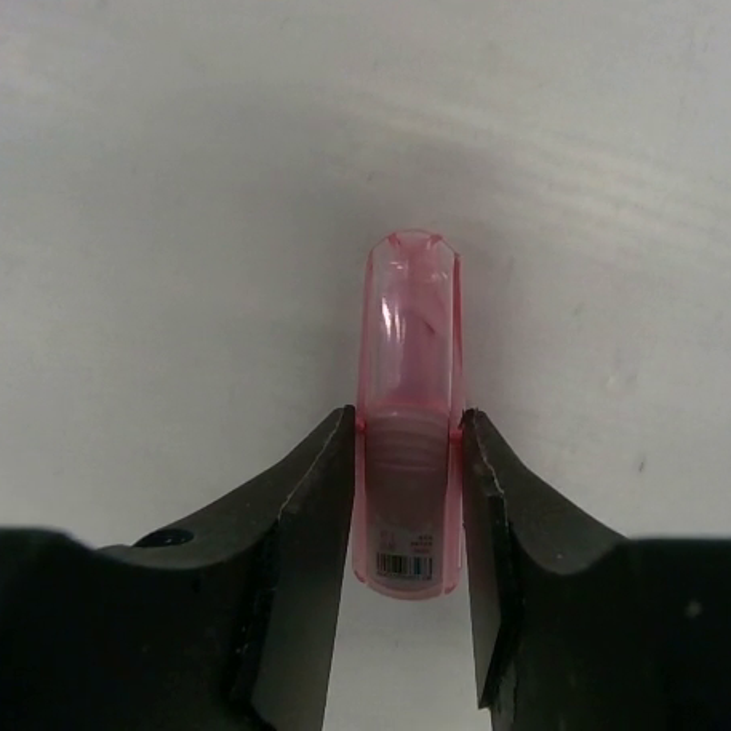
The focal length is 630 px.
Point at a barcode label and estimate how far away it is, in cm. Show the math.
Pixel: (399, 567)
Opposite edges: (377, 564), (433, 569)
Apparent size = sqrt((433 - 377)^2 + (569 - 564)^2) = 56 px
True size: about 1.3 cm
Depth = focal length * true size / apparent size = 630 * 1.3 / 56 = 14.6 cm
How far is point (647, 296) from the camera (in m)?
0.15
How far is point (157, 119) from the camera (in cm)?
13.9
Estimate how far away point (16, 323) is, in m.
0.15
